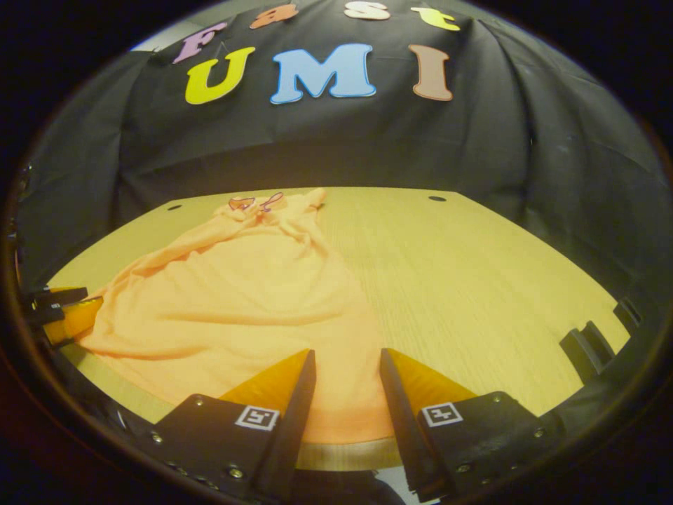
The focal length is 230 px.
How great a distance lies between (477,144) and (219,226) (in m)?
0.829

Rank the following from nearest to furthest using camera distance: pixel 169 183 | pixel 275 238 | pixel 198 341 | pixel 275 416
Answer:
pixel 275 416 < pixel 198 341 < pixel 275 238 < pixel 169 183

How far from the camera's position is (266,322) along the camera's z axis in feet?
0.575

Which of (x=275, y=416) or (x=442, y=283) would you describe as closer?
(x=275, y=416)

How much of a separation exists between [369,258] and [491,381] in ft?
0.700

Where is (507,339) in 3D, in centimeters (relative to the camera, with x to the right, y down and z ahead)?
(15.2, 8.7, 14.2)

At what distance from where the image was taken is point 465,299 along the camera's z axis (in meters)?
0.200

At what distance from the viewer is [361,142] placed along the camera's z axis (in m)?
0.644

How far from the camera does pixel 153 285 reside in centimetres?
21.7

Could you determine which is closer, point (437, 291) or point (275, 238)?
point (437, 291)

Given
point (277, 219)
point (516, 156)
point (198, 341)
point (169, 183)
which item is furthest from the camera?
point (169, 183)

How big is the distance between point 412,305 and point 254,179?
72.2 cm

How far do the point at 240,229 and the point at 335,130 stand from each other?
508 millimetres

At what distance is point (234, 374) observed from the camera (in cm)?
12.5

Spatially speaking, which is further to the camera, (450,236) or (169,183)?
(169,183)

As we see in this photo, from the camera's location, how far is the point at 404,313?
18.9 cm

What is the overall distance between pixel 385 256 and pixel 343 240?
0.248ft

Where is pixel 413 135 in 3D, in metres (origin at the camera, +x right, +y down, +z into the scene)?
(0.252, -0.446, 0.619)

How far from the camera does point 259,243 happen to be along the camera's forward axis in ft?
1.033

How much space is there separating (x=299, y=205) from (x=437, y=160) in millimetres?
538

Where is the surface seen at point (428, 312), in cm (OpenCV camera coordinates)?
(8.5, 6.3, 18.8)

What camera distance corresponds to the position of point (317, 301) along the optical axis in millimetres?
200

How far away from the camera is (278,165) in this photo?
2.260 ft
